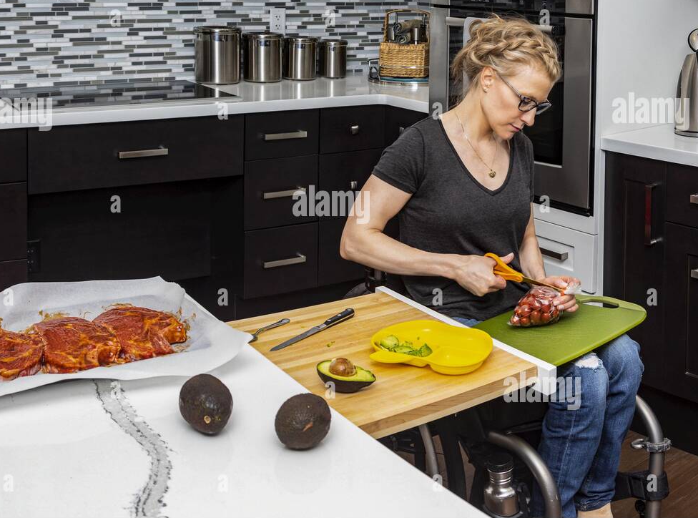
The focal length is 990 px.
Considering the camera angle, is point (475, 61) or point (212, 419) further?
point (475, 61)

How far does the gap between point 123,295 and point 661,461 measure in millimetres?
1124

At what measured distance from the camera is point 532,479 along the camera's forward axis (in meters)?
1.95

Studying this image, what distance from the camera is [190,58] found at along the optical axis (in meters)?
4.00

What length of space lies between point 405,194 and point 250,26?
7.40ft

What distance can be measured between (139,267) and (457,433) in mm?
1971

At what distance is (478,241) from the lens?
6.99 feet

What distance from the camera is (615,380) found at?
1974mm

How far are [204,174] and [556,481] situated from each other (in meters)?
1.89

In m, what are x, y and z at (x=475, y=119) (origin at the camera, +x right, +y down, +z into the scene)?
(0.27, -0.30, 2.13)

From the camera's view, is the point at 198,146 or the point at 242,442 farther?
the point at 198,146

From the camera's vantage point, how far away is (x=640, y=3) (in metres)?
3.01

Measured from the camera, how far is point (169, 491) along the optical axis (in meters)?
1.13

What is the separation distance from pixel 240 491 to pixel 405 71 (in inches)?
122

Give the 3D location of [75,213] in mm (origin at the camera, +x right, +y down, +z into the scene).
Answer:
(-948, -157, 3418)

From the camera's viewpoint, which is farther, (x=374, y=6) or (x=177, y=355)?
(x=374, y=6)

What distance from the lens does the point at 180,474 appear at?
46.2 inches

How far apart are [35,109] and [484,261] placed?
181 centimetres

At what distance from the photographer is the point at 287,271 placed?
3715mm

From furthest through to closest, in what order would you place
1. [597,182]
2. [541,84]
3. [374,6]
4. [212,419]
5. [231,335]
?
[374,6] > [597,182] > [541,84] > [231,335] > [212,419]

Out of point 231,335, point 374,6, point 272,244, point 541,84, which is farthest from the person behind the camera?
point 374,6

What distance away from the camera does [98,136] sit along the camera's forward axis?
10.5 ft

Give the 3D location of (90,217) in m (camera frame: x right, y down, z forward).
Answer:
(-0.90, -0.14, 3.45)
